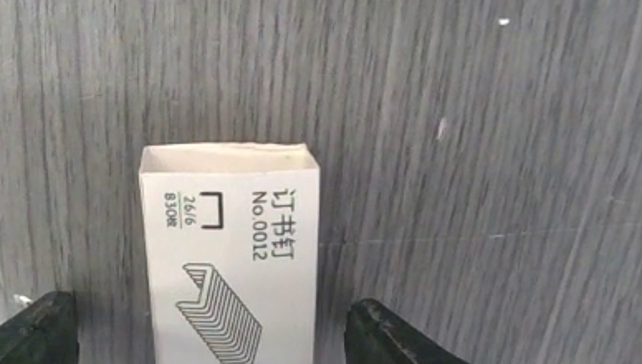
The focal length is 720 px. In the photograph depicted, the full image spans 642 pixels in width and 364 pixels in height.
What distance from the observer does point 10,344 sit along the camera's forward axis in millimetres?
104

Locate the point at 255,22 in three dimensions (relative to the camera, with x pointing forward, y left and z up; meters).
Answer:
(0.128, 0.012, 0.028)

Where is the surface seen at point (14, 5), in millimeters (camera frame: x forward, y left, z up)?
(121, 54, 31)

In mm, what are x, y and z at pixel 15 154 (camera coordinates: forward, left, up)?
(130, 58, 5)

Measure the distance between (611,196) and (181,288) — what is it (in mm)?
88

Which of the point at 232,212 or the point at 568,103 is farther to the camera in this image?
the point at 568,103

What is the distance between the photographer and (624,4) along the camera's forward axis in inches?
5.40

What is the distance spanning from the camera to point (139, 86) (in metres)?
0.129

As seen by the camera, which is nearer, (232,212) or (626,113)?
(232,212)

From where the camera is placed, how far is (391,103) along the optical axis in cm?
13.8

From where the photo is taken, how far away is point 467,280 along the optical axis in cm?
15.4

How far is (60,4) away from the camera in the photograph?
4.81 inches

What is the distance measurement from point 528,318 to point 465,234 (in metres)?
0.026

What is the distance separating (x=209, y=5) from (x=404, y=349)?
0.067 metres

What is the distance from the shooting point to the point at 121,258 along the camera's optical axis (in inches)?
5.55

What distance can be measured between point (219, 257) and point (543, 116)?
2.65 inches

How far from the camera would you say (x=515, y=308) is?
0.518 feet

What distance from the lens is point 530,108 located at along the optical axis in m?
0.142

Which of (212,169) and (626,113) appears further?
(626,113)

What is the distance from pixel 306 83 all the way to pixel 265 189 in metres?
0.024
